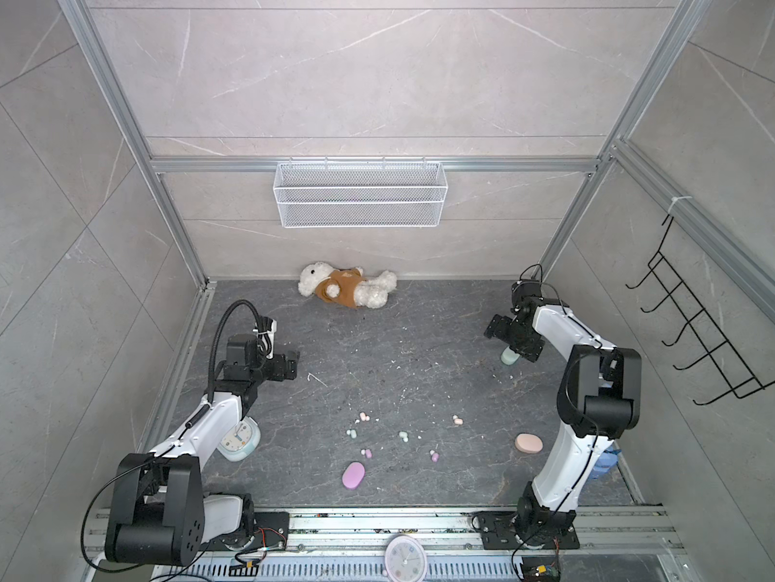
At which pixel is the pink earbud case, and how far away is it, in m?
(525, 442), 0.856 m
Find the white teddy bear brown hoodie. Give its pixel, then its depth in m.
(348, 285), 1.092 m
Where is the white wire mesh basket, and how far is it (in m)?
(323, 199), 0.958 m
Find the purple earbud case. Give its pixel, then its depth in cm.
(354, 474), 80.8 cm
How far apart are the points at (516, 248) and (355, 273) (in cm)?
54.2
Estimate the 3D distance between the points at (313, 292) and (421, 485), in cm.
63.6
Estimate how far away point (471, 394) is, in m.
0.959
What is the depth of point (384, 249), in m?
1.180
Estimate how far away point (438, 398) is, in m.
0.953
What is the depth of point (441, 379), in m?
0.986
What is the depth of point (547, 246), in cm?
117.6
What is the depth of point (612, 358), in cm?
55.5
